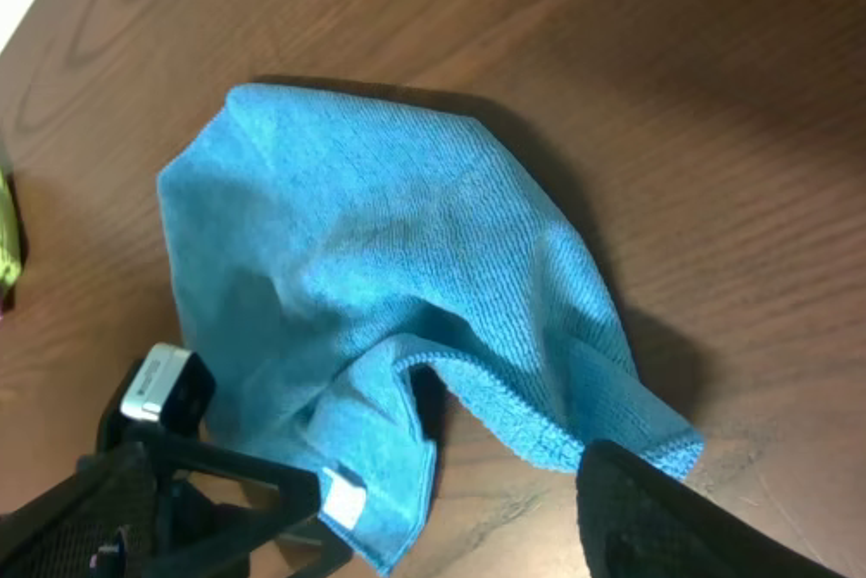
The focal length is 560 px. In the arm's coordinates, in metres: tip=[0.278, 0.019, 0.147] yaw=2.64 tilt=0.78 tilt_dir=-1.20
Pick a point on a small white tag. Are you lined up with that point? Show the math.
Small white tag: at (345, 501)
Spot straight below the gripper: (562, 399)
Error right in the picture ≈ -0.121 m
Error up in the picture ≈ -0.069 m
Picture right, in the arm's axes = (cos(yaw), sin(yaw)) = (cos(2.64), sin(2.64)) = (-0.877, 0.481)
Picture up, in the arm's axes = (-sin(yaw), cos(yaw)) = (-0.481, -0.877)
Move = error right · picture right + error up · picture up = -0.121 · (-0.877, 0.481) + (-0.069) · (-0.481, -0.877) = (0.139, 0.002) m
Goal = tip + move = (0.278, 0.019) + (0.139, 0.002) = (0.417, 0.021) m
Length of the move = √(0.139² + 0.002²) = 0.139 m
Lined up (within 0.02 m)? 0.139 ≥ 0.02, so no
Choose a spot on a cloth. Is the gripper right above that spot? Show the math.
Cloth: at (380, 256)
Spot straight below the gripper: (562, 399)
Error right in the picture ≈ -0.077 m
Error up in the picture ≈ 0.051 m
Picture right, in the arm's axes = (cos(yaw), sin(yaw)) = (cos(2.64), sin(2.64)) = (-0.877, 0.481)
Picture up, in the arm's axes = (-sin(yaw), cos(yaw)) = (-0.481, -0.877)
Move = error right · picture right + error up · picture up = -0.077 · (-0.877, 0.481) + 0.051 · (-0.481, -0.877) = (0.043, -0.082) m
Goal = tip + move = (0.278, 0.019) + (0.043, -0.082) = (0.321, -0.063) m
Length of the move = √(0.043² + (-0.082)²) = 0.093 m
Lined up (within 0.02 m)? 0.093 ≥ 0.02, so no
